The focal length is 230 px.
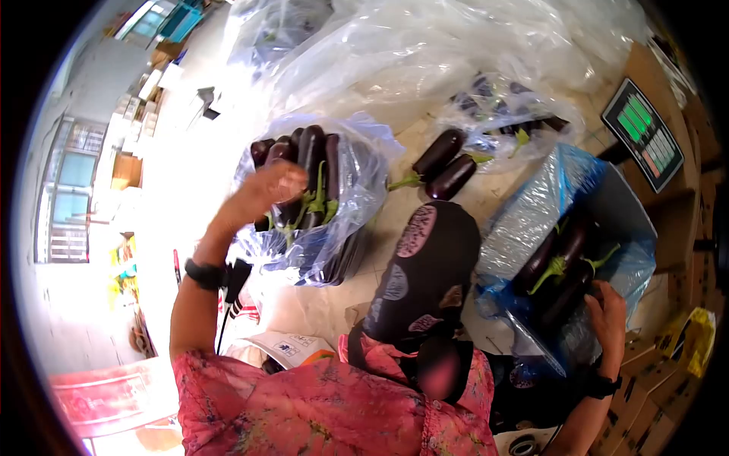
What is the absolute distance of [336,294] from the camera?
32.06 inches

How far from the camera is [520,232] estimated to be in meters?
0.333

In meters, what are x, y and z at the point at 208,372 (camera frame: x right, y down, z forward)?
(-0.198, 0.163, 0.189)

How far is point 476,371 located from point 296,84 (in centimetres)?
75.3

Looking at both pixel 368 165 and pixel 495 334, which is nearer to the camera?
pixel 368 165

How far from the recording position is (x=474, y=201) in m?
0.655

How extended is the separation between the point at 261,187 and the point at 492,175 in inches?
25.17

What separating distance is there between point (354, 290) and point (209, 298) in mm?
612

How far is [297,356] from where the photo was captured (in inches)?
25.16

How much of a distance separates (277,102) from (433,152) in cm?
45.3

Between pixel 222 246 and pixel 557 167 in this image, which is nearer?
pixel 222 246

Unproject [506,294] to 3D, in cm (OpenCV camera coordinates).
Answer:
(22.1, 9.9, 33.8)

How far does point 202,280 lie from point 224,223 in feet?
0.274

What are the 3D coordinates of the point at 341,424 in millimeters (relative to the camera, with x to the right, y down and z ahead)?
(-36, 200, 184)

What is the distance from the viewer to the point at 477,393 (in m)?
0.317

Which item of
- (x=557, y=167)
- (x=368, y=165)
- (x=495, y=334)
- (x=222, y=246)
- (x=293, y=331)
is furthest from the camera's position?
(x=293, y=331)

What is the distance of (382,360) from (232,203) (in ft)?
1.055

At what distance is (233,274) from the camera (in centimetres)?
29.5

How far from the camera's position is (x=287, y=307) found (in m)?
0.831

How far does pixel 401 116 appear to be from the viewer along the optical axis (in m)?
0.677

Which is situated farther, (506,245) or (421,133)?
(421,133)

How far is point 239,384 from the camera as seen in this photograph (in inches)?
7.80

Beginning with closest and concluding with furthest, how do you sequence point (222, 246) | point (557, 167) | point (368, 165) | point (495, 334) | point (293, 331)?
point (222, 246)
point (557, 167)
point (368, 165)
point (495, 334)
point (293, 331)
